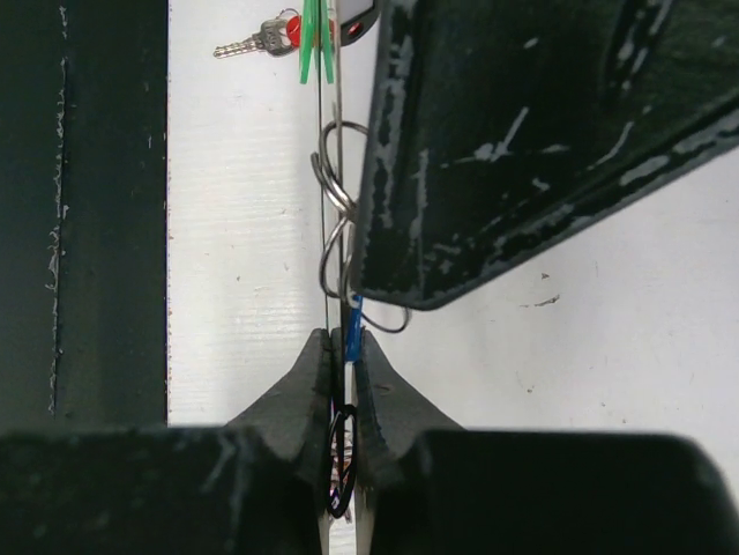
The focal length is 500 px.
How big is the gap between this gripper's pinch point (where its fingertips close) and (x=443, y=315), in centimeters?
16.8

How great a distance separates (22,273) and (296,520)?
0.972 feet

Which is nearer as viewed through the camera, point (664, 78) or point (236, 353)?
point (664, 78)

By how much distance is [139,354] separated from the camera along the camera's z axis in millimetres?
280

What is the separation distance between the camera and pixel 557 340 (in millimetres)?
315

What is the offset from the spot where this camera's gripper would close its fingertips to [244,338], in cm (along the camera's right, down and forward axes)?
(-6.6, 1.6, 13.9)

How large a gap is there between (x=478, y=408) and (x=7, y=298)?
0.281 meters

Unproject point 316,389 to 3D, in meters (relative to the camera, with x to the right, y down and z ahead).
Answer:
(-0.010, 0.022, 0.098)

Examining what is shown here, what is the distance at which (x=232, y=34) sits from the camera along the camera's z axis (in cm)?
32.1

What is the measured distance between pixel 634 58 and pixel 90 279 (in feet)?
0.990

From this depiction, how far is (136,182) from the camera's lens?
0.296m

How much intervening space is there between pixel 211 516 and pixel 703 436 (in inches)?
14.66

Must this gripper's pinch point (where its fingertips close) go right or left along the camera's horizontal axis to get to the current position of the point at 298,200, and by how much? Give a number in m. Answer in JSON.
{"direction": "left", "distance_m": 0.036}

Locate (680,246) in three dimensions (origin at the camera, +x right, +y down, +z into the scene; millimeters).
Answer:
(208, -20, 340)

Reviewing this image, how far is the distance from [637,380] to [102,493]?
346mm

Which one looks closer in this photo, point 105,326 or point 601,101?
point 601,101

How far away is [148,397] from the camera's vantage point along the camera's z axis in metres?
0.277

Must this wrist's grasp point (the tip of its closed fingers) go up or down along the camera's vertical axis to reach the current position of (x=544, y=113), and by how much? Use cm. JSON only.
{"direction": "up", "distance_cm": 3.5}

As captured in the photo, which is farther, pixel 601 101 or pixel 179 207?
pixel 179 207

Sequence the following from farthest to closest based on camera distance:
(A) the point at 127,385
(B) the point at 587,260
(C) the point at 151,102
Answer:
1. (B) the point at 587,260
2. (C) the point at 151,102
3. (A) the point at 127,385

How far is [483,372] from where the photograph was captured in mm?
304

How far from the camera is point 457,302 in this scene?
1.020ft

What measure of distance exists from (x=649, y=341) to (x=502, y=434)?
33.7cm

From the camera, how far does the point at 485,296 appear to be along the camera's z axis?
31.3 centimetres

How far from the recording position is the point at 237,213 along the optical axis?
300mm

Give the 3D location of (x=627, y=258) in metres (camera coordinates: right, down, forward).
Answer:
(0.169, -0.012, 0.333)

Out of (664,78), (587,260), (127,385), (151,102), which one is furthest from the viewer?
(587,260)
